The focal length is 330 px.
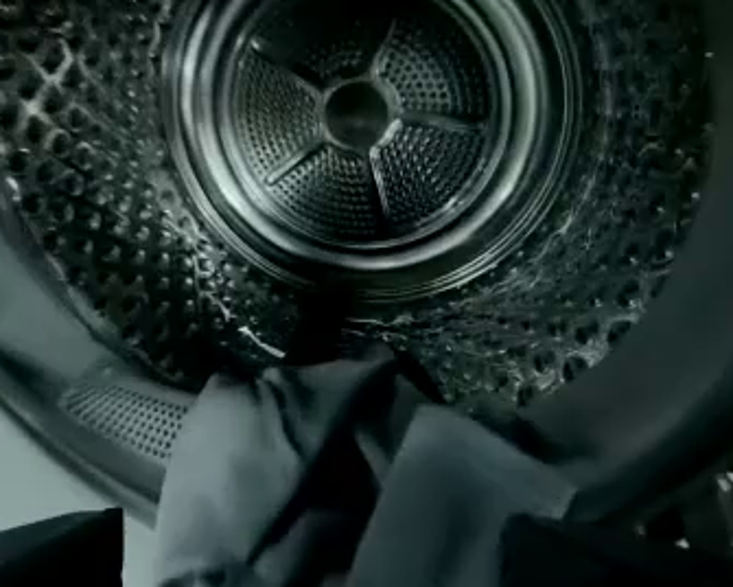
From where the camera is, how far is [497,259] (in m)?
0.48

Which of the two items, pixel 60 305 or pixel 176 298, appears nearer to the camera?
pixel 60 305

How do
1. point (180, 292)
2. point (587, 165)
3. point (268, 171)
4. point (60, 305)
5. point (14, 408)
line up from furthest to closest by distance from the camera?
point (268, 171) → point (180, 292) → point (587, 165) → point (60, 305) → point (14, 408)

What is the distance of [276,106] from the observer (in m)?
0.47

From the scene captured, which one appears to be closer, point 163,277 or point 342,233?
point 163,277

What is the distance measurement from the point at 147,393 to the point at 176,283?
265mm

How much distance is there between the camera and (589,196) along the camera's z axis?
1.152 feet

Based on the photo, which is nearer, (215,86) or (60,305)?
(60,305)

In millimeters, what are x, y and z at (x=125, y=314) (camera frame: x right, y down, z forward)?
(-282, 15, 328)

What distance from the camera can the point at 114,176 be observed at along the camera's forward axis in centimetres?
34.7

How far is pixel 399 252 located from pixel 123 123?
0.43 m

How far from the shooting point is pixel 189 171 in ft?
1.59

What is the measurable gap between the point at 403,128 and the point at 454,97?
8.0cm

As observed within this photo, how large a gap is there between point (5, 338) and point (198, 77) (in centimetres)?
44.8

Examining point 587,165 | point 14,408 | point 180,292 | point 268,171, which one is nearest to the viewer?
point 14,408

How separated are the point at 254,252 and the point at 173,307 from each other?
0.625 ft

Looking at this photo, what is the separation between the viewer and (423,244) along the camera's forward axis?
526 mm

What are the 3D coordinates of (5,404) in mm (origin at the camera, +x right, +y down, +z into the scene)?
(-279, 73, 155)

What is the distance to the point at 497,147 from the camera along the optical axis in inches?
17.97

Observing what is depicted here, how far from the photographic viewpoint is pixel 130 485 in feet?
0.61

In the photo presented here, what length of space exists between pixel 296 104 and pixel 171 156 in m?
0.20

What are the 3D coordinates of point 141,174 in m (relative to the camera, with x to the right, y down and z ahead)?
(-0.301, -0.179, 0.393)

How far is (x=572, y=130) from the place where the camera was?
0.38 meters
